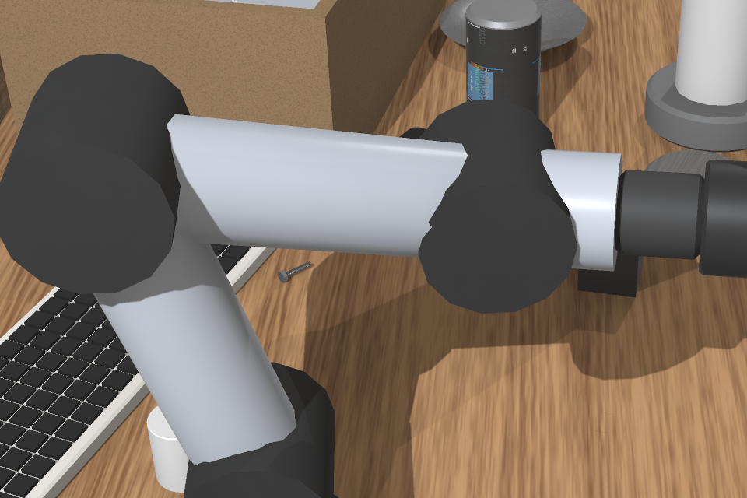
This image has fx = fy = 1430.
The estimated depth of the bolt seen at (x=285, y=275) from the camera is 1.13 m.
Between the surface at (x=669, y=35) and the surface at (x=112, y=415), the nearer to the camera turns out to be the surface at (x=112, y=415).
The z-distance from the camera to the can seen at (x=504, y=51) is 1.23 m.
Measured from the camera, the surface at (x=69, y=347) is 1.05 m away.
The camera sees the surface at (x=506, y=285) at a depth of 0.77 m.
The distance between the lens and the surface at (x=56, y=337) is 1.06 m.
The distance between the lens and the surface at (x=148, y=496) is 0.94 m.
